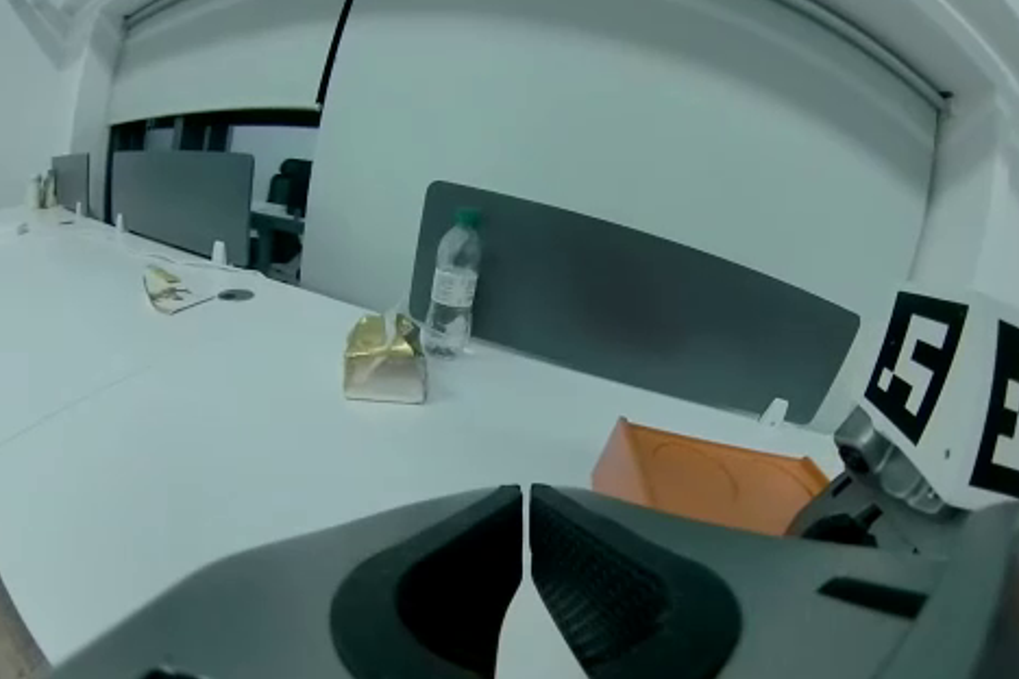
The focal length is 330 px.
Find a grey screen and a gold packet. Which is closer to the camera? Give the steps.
Grey screen: at (671, 305), depth: about 49.1 cm
Gold packet: at (388, 362), depth: about 34.4 cm
Depths: 34.4 < 49.1
Closer to the camera: gold packet
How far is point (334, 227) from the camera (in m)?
0.81
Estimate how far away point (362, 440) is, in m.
0.29
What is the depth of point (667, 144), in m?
0.65
